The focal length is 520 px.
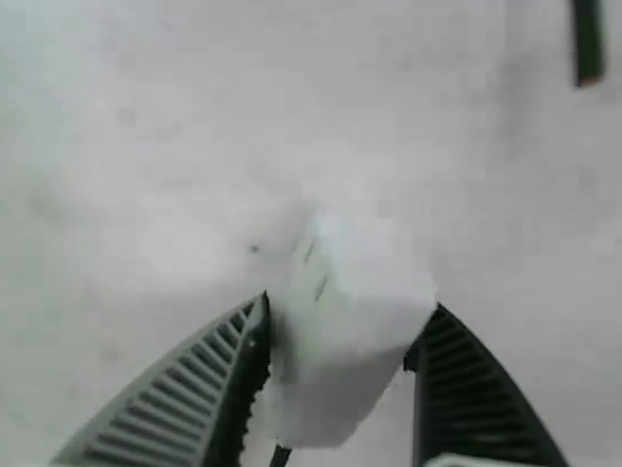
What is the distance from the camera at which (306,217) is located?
0.133 meters

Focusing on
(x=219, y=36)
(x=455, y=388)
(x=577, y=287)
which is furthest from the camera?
(x=577, y=287)

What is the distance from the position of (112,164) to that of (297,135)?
0.155ft

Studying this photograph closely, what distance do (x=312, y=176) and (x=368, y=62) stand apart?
3.0 cm

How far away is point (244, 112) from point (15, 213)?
67 mm

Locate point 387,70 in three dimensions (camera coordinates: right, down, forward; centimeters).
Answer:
(1.8, -3.7, 11.9)

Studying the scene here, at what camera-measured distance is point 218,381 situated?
9.8 centimetres

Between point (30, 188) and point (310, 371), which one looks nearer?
point (310, 371)

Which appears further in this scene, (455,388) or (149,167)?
(149,167)

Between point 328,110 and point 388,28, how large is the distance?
0.073 feet

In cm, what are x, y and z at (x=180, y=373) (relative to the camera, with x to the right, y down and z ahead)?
(-2.5, 2.6, 9.9)

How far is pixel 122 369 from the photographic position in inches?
6.00

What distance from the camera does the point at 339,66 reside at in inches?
4.67

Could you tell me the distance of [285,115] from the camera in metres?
0.123

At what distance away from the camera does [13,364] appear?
6.03 inches

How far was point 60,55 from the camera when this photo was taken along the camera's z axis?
0.120 metres

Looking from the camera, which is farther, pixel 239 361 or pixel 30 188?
pixel 30 188

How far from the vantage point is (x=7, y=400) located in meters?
0.158

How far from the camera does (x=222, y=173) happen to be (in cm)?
12.9

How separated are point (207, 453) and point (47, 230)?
0.083m

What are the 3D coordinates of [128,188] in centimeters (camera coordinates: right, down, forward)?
(-4.7, -1.1, 13.2)

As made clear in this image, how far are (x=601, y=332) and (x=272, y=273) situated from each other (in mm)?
91

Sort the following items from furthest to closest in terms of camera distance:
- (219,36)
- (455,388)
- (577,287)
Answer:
1. (577,287)
2. (219,36)
3. (455,388)
